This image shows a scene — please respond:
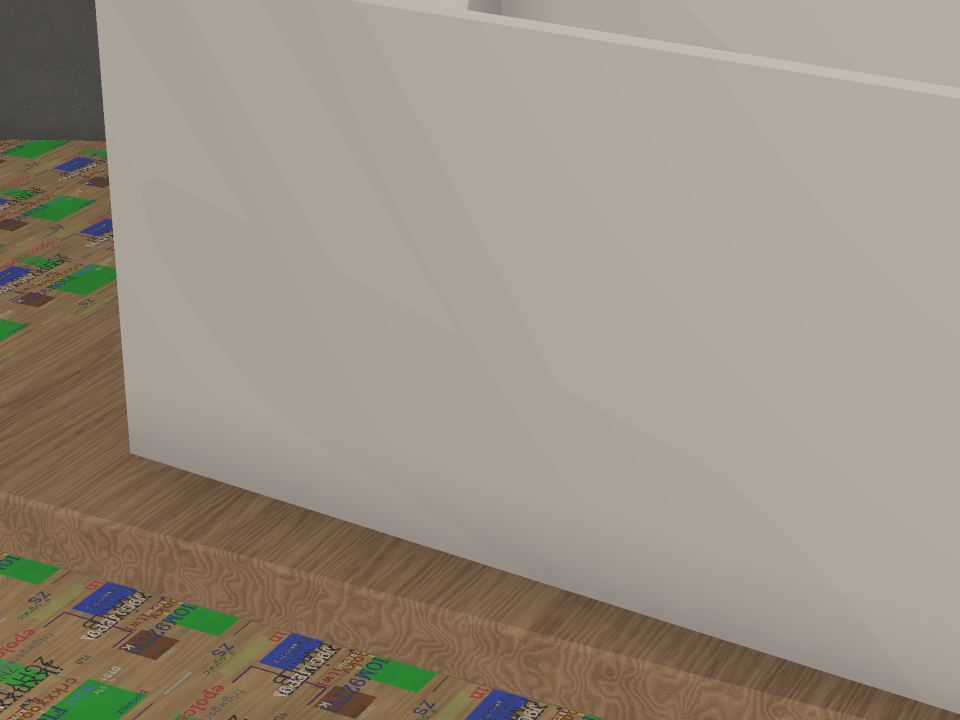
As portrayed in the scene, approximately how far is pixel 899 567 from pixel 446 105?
0.760ft

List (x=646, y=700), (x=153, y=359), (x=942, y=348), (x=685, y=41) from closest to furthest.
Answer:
(x=942, y=348), (x=646, y=700), (x=153, y=359), (x=685, y=41)

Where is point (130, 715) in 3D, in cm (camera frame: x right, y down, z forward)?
(-34.2, 34.8, 204.7)

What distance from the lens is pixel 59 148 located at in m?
3.699

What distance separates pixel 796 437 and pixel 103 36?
328 mm

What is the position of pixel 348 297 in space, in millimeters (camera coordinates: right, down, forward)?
(-52, -25, 822)

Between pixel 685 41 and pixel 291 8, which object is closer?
pixel 291 8

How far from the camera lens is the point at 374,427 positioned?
2.750ft

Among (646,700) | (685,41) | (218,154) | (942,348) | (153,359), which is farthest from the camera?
(685,41)

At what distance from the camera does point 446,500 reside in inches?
32.69

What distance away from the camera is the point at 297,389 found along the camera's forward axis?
0.855m

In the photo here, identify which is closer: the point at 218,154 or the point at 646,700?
the point at 646,700

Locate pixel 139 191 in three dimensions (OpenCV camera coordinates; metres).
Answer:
(-0.141, -0.070, 0.865)

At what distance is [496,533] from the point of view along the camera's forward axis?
82.2 cm

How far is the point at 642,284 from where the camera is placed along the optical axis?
2.440ft

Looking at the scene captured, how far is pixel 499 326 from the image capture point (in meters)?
0.786

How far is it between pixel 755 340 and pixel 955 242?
8.5cm

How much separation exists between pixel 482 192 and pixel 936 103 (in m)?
0.181

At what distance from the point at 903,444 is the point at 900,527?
0.103ft

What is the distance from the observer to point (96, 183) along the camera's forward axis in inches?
138.70

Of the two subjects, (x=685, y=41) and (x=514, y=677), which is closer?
(x=514, y=677)

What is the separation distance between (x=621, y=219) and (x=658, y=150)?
3.1 centimetres

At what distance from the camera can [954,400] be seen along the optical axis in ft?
2.268
